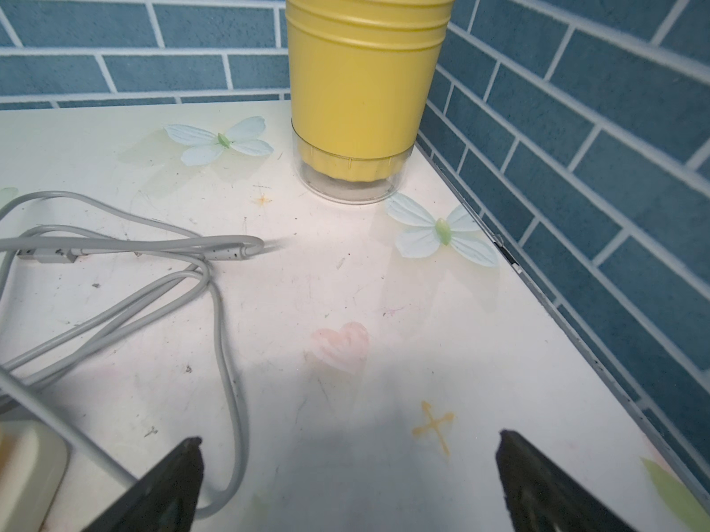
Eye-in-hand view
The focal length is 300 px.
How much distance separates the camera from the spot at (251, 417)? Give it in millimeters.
~153 mm
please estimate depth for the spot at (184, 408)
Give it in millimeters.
~150 mm
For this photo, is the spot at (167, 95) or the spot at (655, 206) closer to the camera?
The spot at (655, 206)
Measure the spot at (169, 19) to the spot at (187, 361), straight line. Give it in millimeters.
~338 mm
